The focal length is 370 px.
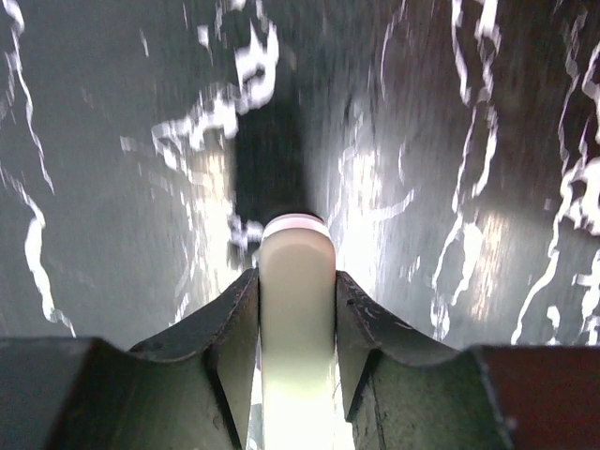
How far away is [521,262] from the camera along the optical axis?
6.93 inches

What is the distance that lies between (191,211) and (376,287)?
9.3 cm

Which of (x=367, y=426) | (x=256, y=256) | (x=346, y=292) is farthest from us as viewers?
(x=256, y=256)

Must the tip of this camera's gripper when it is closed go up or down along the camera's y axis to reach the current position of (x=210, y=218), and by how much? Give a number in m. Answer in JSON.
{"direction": "up", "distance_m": 0.023}

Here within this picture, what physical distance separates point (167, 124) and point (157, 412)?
0.122 meters

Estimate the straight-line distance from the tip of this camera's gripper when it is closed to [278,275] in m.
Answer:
0.028

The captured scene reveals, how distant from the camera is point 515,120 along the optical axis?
153mm

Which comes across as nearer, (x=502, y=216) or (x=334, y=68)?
(x=334, y=68)

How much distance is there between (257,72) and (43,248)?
0.120 metres

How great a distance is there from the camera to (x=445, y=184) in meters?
0.161

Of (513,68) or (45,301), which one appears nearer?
(513,68)

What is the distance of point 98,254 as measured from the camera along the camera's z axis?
16.2 cm

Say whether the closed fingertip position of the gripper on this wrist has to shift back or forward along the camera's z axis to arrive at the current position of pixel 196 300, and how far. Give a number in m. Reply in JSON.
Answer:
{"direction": "forward", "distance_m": 0.023}

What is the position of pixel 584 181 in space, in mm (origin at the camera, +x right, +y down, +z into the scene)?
(129, -21, 164)

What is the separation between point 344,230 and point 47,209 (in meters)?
0.128

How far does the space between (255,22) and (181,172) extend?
6.5cm

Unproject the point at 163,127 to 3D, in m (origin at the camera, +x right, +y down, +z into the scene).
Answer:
(-0.055, -0.041, 0.146)

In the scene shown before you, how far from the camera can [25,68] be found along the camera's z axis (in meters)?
0.136

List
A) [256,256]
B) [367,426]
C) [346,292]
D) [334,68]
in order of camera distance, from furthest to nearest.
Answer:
[256,256]
[334,68]
[346,292]
[367,426]

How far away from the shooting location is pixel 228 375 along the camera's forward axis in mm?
78

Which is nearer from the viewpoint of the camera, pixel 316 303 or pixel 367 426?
pixel 367 426

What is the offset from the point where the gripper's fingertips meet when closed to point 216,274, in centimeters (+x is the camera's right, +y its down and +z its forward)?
(-3.7, 0.2, 1.9)

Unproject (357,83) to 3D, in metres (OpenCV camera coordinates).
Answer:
(0.022, -0.057, 0.145)

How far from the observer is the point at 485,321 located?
186 mm

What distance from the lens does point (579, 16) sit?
0.141 metres

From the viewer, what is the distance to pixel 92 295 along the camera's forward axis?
0.168 m

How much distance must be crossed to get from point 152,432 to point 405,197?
13.8 cm
